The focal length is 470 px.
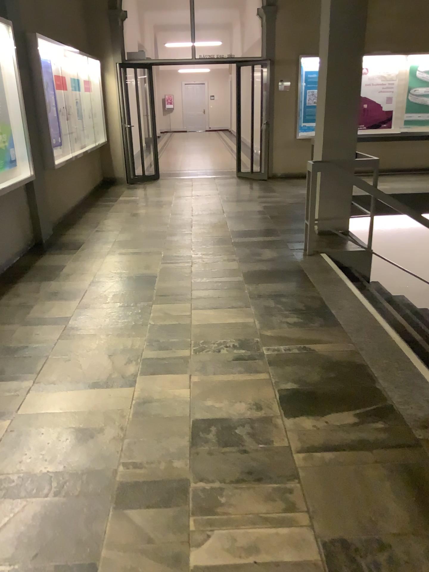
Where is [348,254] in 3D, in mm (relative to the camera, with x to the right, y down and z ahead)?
(1350, -250, 4734)

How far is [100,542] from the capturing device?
167cm

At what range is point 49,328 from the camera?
3324 millimetres

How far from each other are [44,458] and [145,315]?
151 cm

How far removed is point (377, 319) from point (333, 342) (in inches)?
21.1

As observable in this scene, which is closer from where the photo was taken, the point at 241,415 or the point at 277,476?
the point at 277,476

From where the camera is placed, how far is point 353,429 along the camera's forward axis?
87.9 inches

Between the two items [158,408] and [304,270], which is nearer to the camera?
[158,408]

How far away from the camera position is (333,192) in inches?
187

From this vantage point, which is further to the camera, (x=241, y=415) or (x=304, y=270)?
(x=304, y=270)

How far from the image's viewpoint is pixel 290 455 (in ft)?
6.80

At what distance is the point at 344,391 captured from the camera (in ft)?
8.30

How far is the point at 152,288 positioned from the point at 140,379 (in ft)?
4.61

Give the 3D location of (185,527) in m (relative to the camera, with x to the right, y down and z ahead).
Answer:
(-0.10, 0.90, 1.73)

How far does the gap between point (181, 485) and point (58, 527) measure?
0.48m

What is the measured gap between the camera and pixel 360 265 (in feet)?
15.5

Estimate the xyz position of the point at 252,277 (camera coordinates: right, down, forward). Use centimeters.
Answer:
(34, -2, 420)

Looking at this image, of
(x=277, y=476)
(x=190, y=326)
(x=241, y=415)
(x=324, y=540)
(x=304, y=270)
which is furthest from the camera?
(x=304, y=270)

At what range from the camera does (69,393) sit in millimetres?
2561

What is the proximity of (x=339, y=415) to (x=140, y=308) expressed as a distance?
179 centimetres

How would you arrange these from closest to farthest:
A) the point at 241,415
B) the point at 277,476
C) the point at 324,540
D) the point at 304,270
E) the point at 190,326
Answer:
the point at 324,540, the point at 277,476, the point at 241,415, the point at 190,326, the point at 304,270

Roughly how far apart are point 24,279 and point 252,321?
221 centimetres

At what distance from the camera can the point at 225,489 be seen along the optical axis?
1894 millimetres
